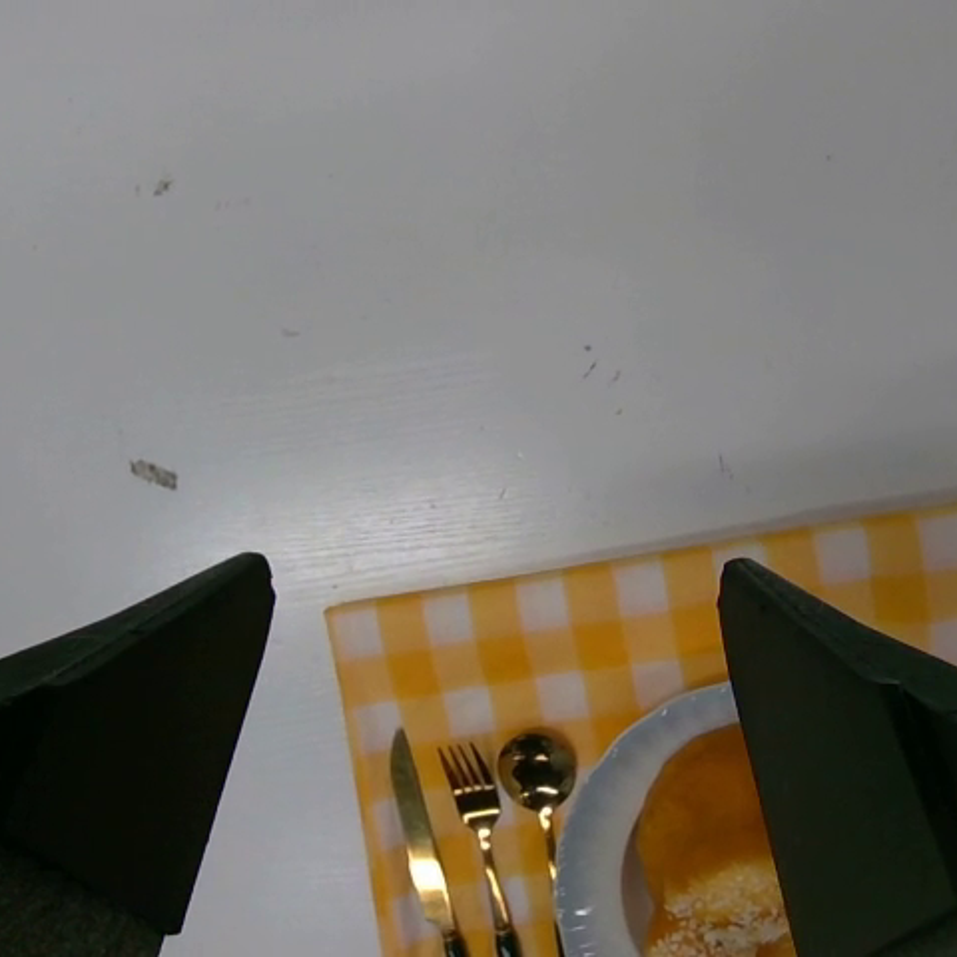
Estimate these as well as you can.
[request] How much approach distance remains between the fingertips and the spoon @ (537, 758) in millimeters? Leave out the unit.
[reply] 65
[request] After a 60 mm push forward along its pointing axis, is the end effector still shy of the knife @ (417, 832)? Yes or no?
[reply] No.
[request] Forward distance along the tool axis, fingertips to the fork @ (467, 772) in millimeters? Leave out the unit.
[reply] 63
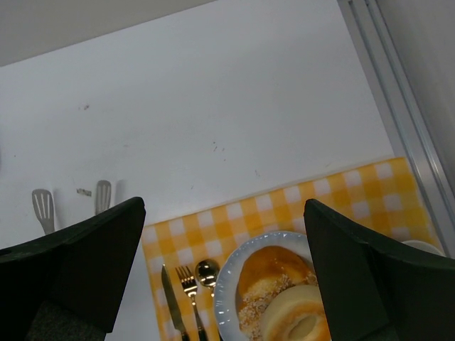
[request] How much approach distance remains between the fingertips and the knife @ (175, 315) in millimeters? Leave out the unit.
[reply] 26
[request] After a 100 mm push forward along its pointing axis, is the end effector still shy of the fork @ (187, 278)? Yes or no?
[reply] No.
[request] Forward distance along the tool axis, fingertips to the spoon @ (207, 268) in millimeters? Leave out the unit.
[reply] 85
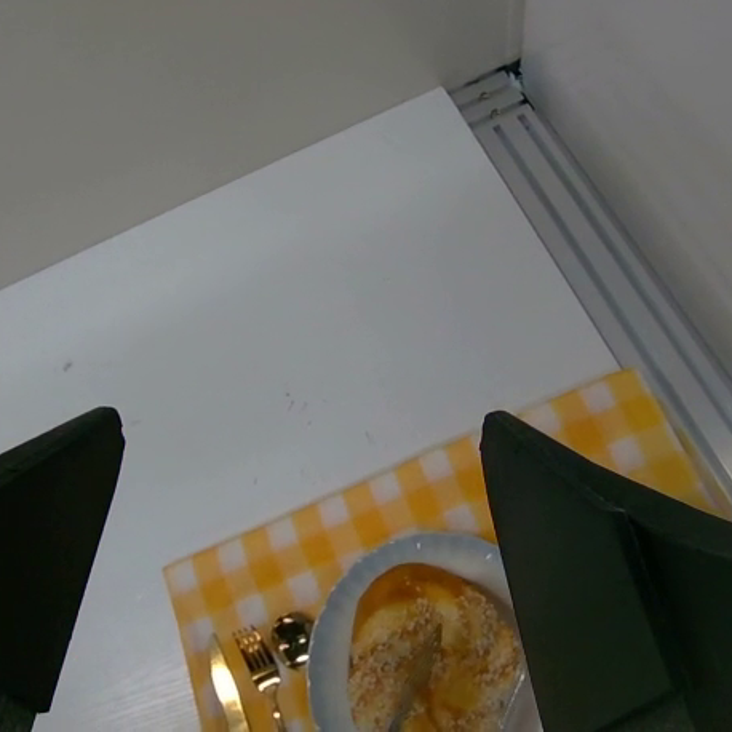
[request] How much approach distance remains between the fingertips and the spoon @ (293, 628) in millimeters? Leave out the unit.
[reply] 74
